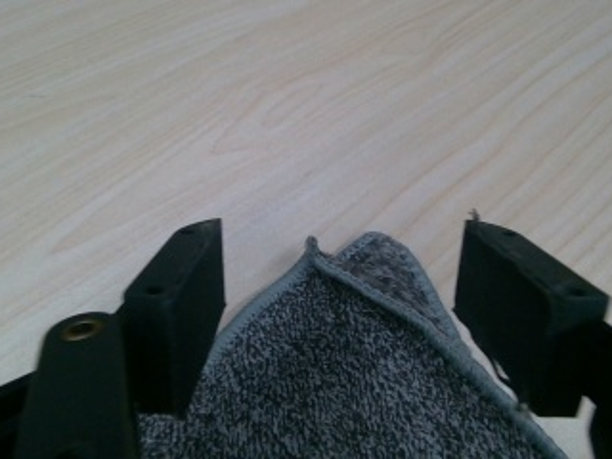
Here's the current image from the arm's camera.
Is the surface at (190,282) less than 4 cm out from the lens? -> Nope
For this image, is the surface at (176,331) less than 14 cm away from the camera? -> Yep
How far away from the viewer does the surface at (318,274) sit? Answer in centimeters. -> Approximately 15.1 cm.
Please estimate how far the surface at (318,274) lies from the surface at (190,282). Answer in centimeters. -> Around 7.8 cm, point to point.
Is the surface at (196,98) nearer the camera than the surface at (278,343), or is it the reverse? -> The nearer one is the surface at (278,343).
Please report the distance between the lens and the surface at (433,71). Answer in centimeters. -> Roughly 20.6 cm from the viewpoint.
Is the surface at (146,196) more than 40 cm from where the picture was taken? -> Nope
